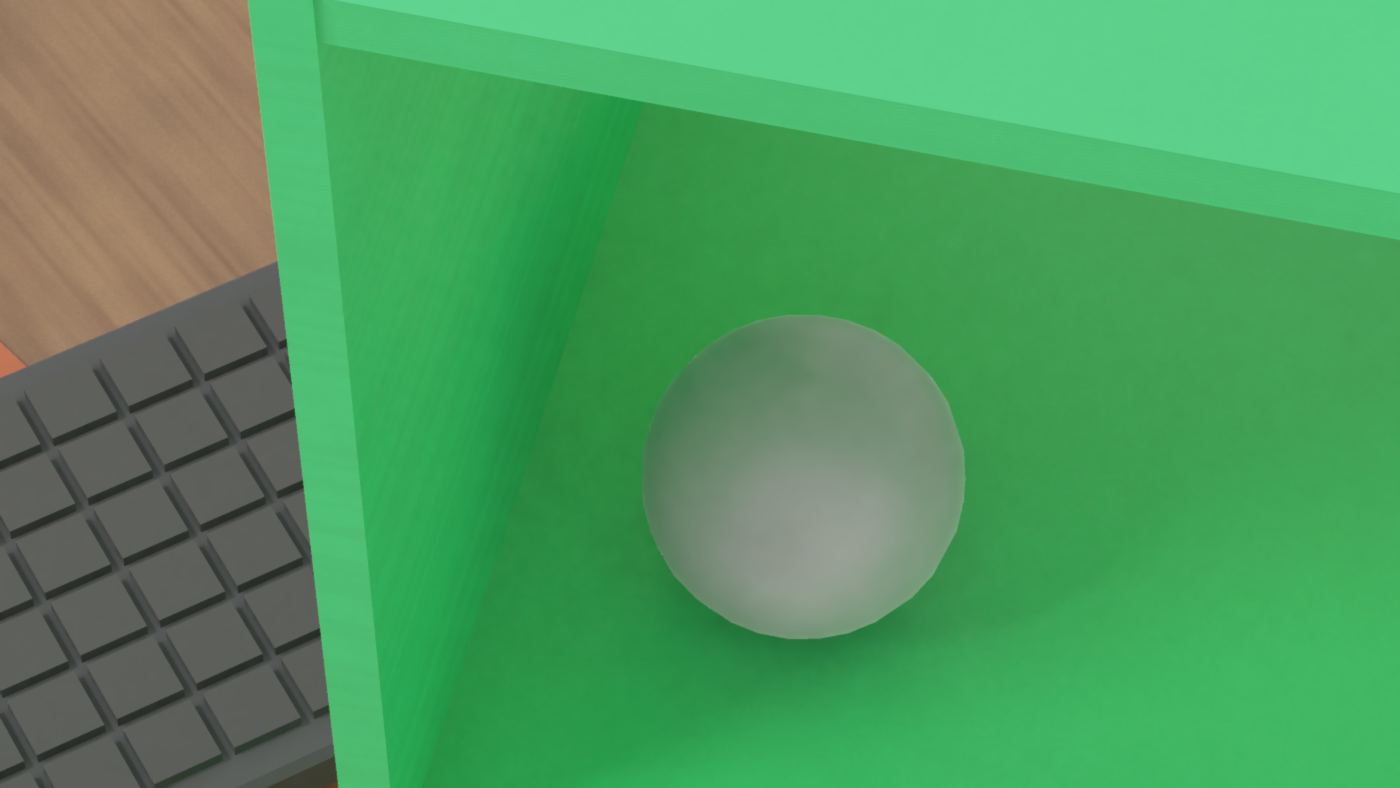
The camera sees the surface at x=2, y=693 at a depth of 0.985 m.
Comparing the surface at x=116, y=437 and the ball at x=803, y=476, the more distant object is the surface at x=116, y=437.
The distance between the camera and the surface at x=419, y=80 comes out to 0.510 m.
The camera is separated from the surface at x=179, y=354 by 1.044 m.
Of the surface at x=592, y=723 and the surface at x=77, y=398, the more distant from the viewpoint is the surface at x=77, y=398.
